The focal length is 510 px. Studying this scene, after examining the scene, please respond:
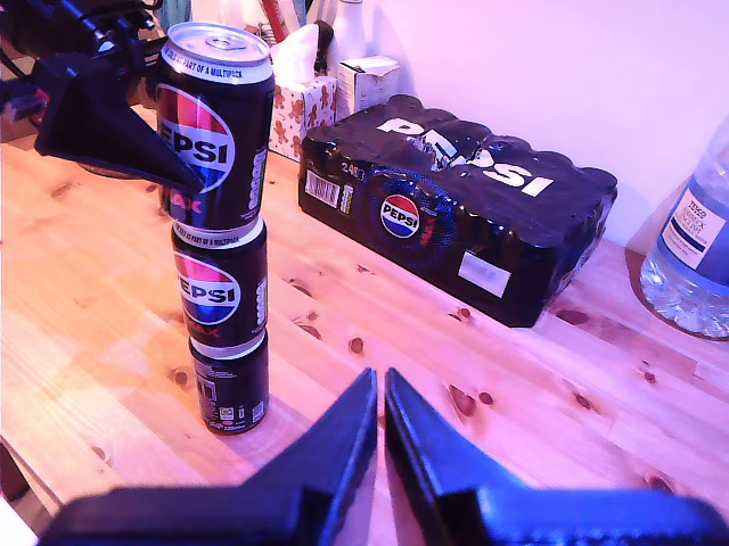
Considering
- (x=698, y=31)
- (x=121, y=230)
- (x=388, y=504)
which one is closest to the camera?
(x=388, y=504)

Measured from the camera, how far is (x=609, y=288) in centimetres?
70.7

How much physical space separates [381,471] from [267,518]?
0.444 m

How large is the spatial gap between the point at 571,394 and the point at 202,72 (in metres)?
0.480

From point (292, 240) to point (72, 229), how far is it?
0.942 feet

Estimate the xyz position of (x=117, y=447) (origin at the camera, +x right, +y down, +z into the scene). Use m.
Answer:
(-0.225, 0.152, 0.459)

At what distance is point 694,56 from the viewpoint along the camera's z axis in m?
0.618

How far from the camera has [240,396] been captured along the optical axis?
0.445m

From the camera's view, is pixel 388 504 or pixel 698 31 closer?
pixel 388 504

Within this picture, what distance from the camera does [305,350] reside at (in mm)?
568

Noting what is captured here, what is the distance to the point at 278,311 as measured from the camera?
610mm

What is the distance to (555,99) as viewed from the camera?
74.4 cm

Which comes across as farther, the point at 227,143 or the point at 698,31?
the point at 698,31

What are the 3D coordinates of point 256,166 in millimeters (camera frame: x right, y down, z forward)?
(-70, -67, 314)

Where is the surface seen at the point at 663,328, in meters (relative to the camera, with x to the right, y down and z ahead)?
(0.368, 0.066, 0.656)

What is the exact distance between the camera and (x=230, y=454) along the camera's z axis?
465 mm

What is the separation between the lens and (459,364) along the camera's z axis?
1.885 feet

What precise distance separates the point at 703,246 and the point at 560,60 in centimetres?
31.5

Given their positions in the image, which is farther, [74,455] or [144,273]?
[144,273]

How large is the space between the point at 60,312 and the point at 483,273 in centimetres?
48.1

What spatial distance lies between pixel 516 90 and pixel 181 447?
2.154 feet

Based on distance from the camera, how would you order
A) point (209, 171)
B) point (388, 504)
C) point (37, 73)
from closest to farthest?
point (37, 73) < point (209, 171) < point (388, 504)

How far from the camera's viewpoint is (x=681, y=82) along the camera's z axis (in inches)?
25.18
